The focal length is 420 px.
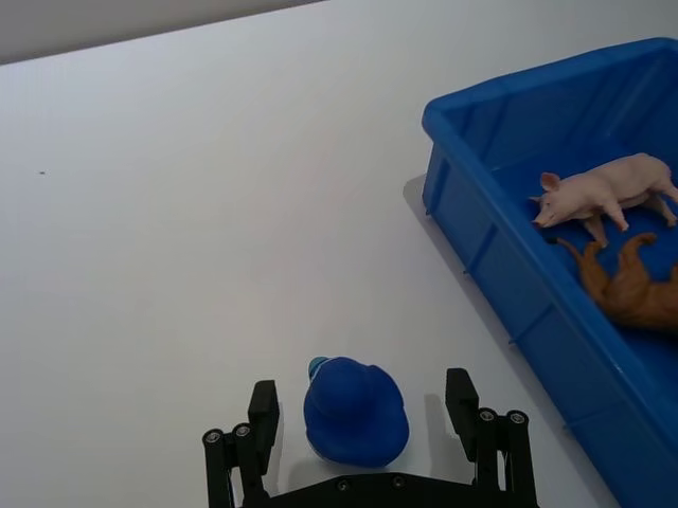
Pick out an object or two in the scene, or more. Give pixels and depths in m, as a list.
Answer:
- blue duck (355, 414): 0.162 m

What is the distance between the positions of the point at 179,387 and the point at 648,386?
0.19m

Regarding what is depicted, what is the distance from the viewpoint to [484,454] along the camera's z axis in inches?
5.76

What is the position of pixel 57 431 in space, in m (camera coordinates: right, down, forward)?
(-0.130, 0.085, 0.190)

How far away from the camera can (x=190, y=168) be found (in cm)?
27.8

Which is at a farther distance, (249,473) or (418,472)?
(418,472)

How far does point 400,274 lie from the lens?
0.24 m

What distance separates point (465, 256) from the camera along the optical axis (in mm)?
240

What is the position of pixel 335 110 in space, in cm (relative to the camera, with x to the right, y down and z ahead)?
(-0.4, -10.3, 31.5)

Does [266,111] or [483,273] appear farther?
[266,111]

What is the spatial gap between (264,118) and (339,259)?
131mm

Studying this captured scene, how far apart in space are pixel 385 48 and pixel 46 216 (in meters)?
0.29

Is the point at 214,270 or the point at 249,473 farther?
the point at 214,270

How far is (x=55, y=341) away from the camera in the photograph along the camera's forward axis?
0.694 ft

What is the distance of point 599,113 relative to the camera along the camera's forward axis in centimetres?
27.3

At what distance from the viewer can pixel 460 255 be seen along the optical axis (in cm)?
24.6

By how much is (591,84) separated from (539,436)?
200 millimetres

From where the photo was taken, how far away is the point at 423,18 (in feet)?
1.27
